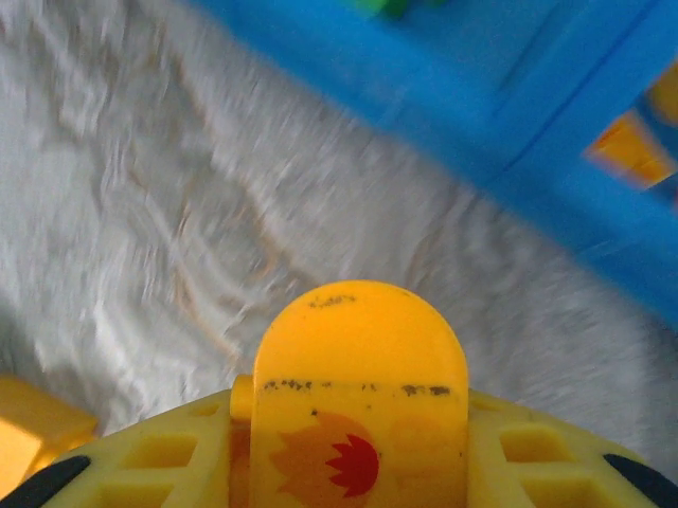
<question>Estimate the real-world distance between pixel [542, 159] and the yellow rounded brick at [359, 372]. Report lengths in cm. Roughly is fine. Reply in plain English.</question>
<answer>8 centimeters</answer>
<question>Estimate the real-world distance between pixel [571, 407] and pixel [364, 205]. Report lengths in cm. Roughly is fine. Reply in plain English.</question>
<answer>11 centimeters</answer>
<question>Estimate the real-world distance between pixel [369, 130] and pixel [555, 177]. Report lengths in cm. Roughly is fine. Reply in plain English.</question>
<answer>8 centimeters</answer>
